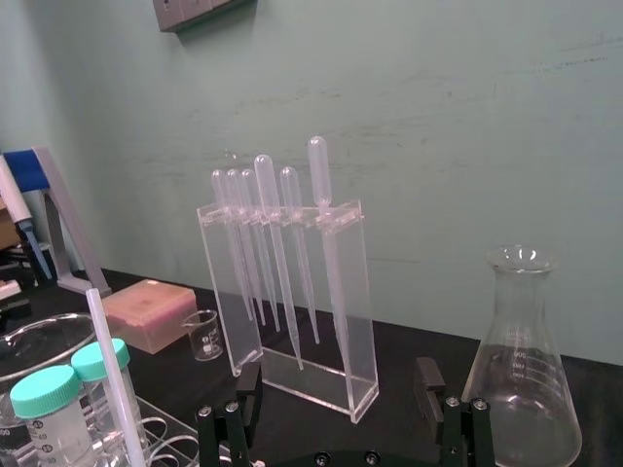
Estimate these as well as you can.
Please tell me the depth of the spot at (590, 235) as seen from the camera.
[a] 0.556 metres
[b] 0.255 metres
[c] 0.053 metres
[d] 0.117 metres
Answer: [a]
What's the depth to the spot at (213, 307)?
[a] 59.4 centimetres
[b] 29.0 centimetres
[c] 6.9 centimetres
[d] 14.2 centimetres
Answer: [a]
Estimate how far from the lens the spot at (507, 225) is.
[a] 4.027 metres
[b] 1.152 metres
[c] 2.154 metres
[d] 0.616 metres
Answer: [d]
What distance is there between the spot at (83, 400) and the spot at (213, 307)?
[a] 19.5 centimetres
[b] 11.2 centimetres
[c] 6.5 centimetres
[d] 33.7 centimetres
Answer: [d]
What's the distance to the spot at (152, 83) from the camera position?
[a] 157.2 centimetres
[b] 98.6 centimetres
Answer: [b]
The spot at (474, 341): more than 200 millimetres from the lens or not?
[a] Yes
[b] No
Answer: [a]
